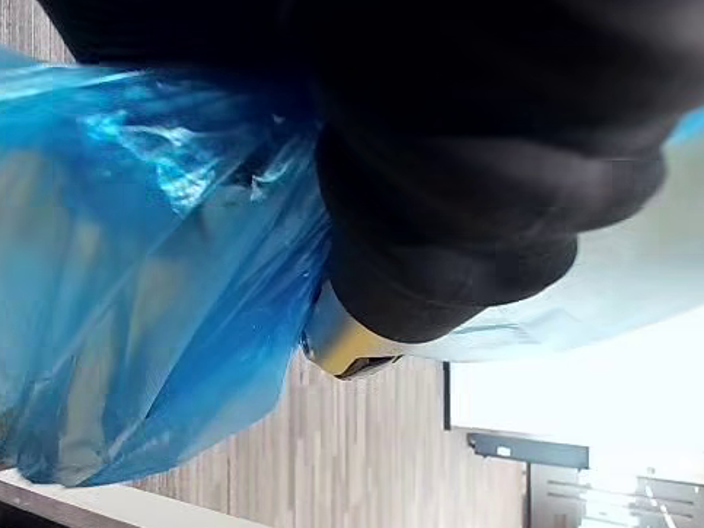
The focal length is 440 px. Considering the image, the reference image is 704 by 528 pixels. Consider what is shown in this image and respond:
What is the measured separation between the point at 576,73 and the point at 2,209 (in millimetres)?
111

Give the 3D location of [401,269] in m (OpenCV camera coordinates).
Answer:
(0.008, 0.001, 0.076)

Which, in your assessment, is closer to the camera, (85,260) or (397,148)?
(397,148)

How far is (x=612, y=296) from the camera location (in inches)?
6.50

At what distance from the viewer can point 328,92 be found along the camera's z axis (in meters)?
0.07

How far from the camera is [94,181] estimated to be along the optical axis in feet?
0.30

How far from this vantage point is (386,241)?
0.07 m

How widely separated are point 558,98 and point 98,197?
0.288 feet

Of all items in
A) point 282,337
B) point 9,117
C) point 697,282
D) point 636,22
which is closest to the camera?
point 636,22

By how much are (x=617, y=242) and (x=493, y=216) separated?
11.0cm

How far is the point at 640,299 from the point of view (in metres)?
0.17

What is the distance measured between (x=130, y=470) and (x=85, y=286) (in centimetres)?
6.0

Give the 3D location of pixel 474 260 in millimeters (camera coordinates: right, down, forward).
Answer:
(20, 0, 73)

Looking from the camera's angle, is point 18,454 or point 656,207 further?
point 656,207

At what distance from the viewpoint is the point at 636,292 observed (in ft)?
0.55

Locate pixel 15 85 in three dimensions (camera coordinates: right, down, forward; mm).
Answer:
(-64, -34, 85)

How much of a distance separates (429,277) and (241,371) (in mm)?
71

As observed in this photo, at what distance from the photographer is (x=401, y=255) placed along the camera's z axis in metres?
0.07

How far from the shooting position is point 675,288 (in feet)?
0.57

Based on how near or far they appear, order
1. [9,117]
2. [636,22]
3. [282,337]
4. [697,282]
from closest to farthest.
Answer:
[636,22] → [9,117] → [282,337] → [697,282]

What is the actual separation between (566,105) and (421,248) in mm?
28

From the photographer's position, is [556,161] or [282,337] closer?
[556,161]

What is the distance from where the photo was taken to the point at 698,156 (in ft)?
0.46
